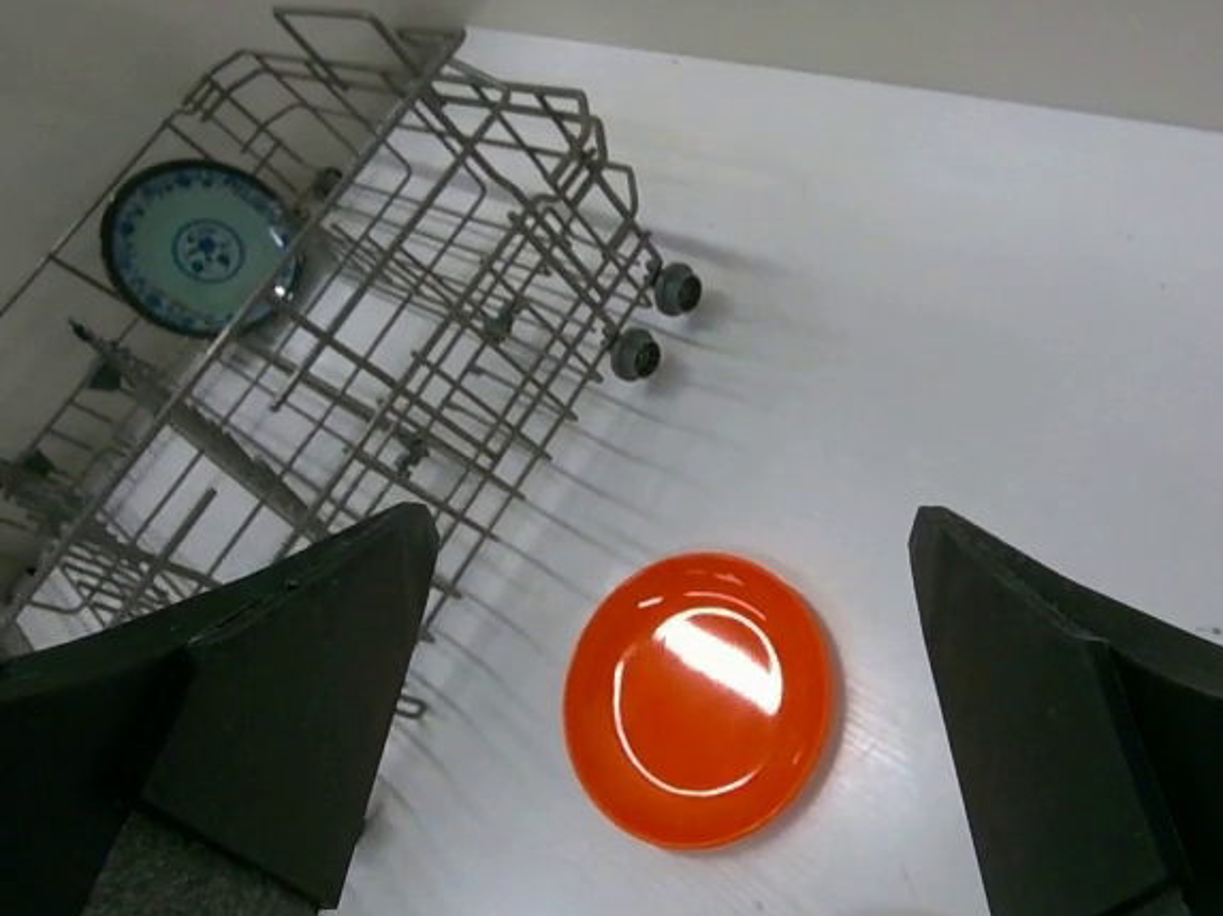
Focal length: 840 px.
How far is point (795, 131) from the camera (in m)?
0.619
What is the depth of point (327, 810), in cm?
10.9
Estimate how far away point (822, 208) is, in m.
0.577
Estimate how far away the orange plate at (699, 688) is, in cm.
42.1
